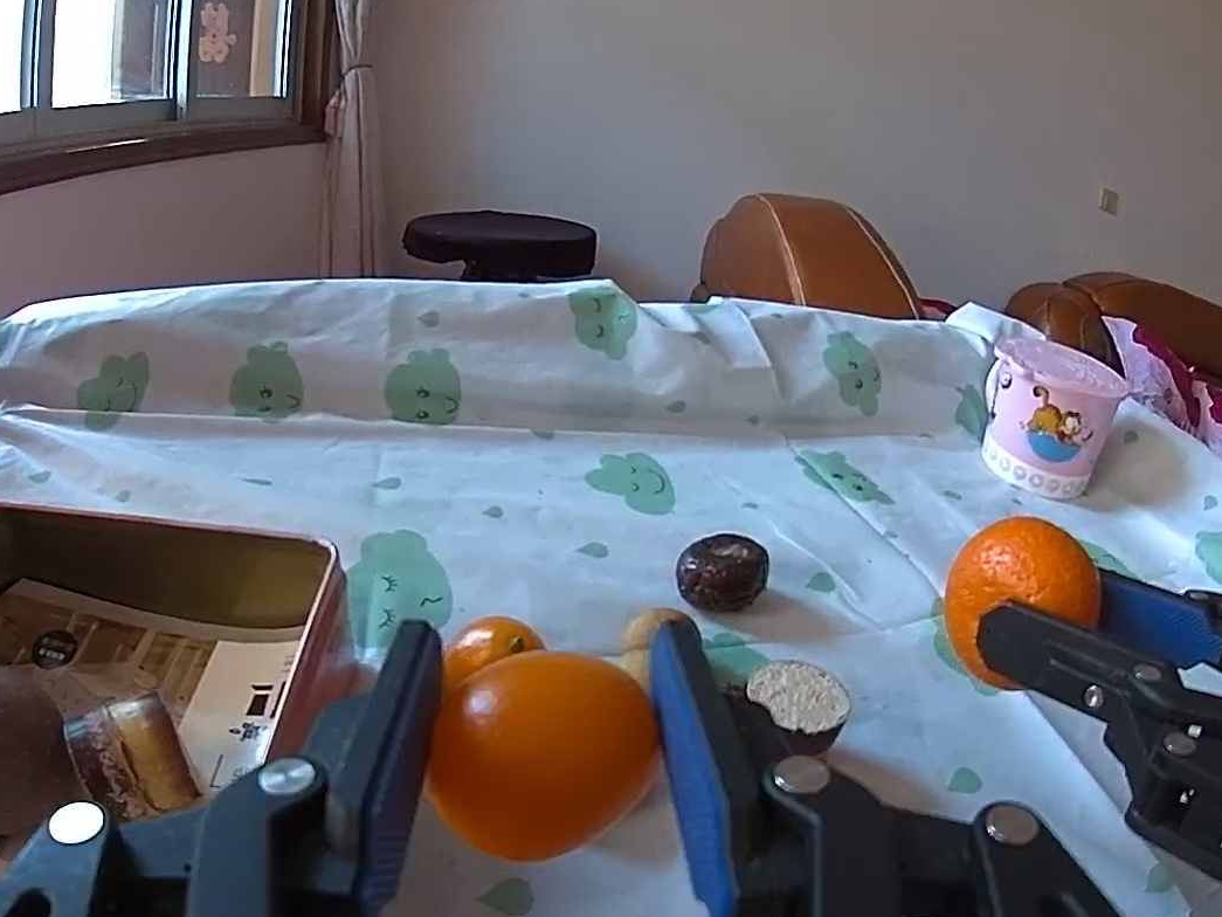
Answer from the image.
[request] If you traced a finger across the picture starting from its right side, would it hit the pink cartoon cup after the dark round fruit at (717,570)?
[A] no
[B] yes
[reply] [A]
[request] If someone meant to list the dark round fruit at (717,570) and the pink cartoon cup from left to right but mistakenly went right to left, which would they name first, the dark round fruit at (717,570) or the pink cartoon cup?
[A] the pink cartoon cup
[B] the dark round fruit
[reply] [A]
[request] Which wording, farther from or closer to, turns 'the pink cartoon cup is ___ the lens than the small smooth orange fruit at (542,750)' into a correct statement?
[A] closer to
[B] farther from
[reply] [B]
